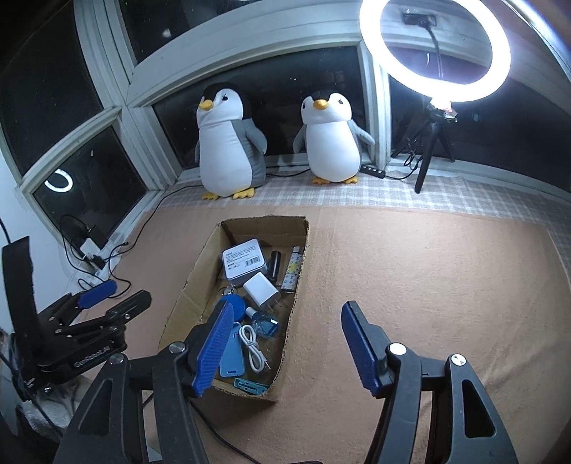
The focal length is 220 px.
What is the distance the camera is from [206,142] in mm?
464

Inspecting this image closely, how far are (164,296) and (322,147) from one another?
1.441ft

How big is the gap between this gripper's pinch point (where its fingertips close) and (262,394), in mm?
127

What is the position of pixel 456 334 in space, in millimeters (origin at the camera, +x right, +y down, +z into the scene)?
(232, 119, 217)

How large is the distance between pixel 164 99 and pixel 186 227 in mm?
439

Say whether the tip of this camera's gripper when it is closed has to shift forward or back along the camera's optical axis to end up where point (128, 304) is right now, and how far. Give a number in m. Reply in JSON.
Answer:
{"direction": "forward", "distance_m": 0.025}

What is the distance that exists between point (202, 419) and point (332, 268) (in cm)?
30.3

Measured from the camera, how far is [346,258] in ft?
1.137

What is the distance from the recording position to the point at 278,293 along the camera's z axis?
1.002 ft

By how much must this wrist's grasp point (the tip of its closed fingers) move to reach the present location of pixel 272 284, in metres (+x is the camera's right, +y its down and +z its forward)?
(-0.024, 0.020, 0.209)

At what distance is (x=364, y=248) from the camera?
0.350 meters

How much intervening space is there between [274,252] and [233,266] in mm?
69

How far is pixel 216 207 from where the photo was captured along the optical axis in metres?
0.532

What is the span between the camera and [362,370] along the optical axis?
0.244ft

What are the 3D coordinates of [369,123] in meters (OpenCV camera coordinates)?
(0.192, -0.287, 0.424)

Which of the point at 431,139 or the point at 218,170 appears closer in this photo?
the point at 431,139

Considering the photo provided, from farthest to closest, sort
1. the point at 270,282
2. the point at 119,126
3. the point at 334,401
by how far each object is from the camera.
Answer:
1. the point at 119,126
2. the point at 270,282
3. the point at 334,401

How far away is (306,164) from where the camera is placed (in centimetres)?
56.3

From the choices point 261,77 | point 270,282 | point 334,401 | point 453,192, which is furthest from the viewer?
point 261,77

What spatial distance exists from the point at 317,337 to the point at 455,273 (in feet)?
0.790

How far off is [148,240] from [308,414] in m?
0.551

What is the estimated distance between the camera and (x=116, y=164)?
53.8 centimetres

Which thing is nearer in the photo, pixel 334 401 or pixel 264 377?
pixel 334 401

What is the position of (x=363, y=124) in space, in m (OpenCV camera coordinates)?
(0.191, -0.307, 0.462)

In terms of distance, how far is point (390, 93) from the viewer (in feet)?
1.163

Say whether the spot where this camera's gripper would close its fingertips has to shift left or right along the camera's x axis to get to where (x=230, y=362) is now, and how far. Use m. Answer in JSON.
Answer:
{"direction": "left", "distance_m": 0.076}

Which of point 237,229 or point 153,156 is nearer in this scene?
point 237,229
